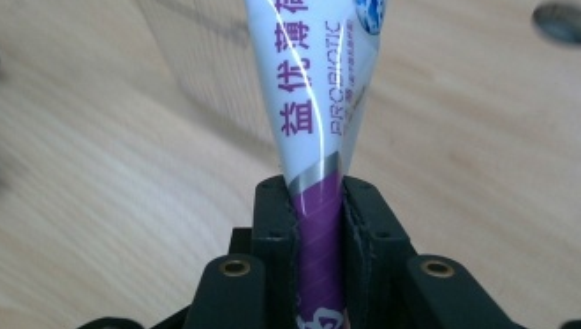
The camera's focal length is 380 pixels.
What distance is the surface at [43, 270] from the camera at? 211 mm
What distance is the surface at [34, 189] from the camera at? 237 mm
What distance is the white-and-purple toothpaste tube near [321, 104] from the camera at? 89 mm
What distance is the surface at [95, 308] from the camera at? 201 mm
What distance is the surface at [478, 11] from the camera at? 309 mm
What distance is the surface at [518, 164] from the camera at? 243 mm
